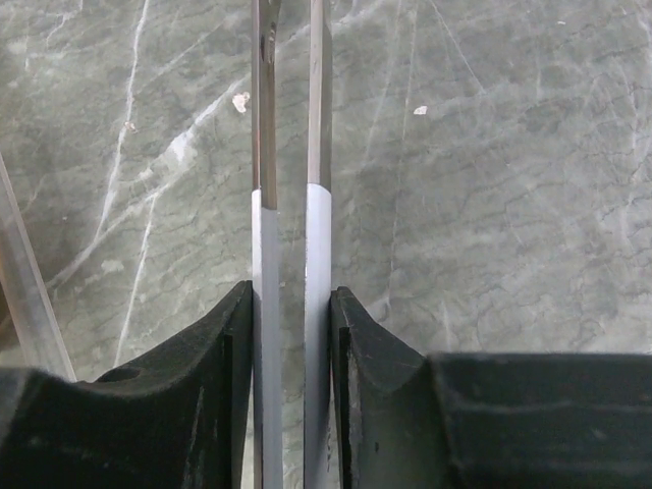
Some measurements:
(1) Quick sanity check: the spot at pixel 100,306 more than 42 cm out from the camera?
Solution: no
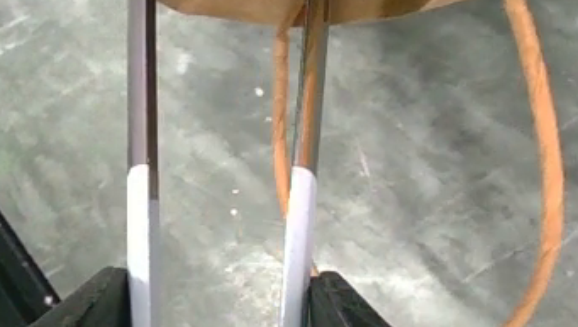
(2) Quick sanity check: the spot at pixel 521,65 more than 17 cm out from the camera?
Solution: yes
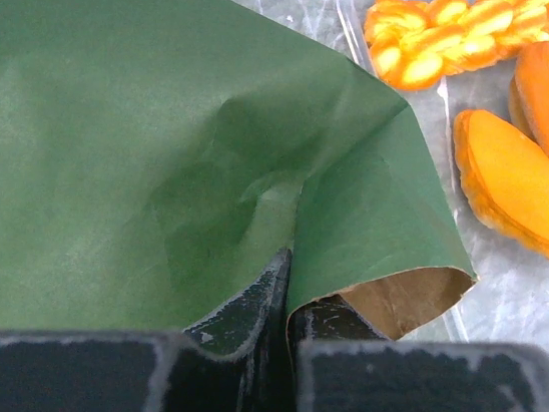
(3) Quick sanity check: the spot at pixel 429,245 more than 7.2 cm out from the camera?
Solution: yes
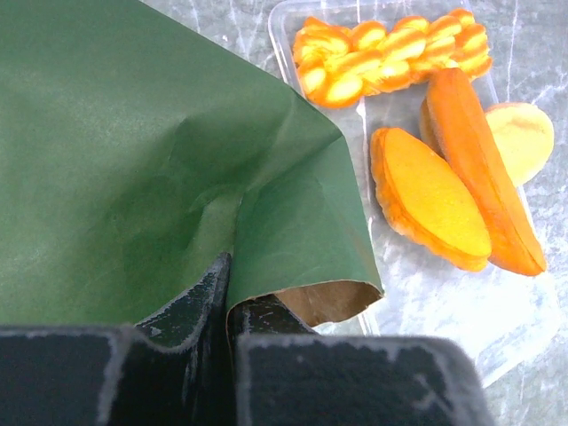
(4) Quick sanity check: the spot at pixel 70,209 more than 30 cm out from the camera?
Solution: no
